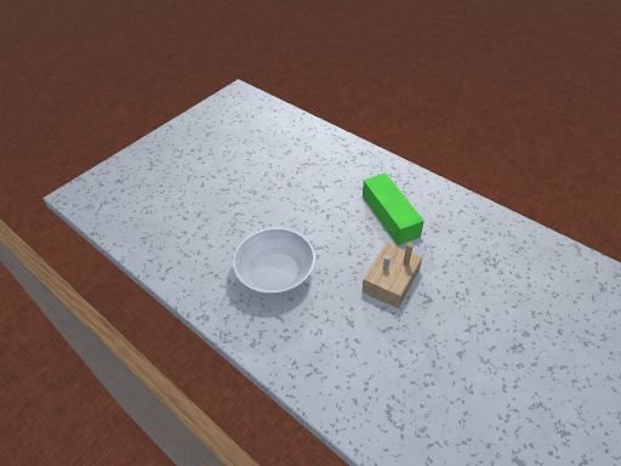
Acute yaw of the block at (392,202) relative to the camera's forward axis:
22 deg
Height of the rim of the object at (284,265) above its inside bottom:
3.5 centimetres
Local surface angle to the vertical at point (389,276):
89 deg
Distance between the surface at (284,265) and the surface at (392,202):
23.0 centimetres
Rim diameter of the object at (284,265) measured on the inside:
13.1 centimetres
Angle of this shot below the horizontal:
49 deg
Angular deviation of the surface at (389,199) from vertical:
90 deg
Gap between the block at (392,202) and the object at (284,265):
15.4 centimetres
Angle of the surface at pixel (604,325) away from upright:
90 deg
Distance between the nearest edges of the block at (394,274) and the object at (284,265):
8.4 centimetres
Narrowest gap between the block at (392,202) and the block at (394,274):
3.2 centimetres
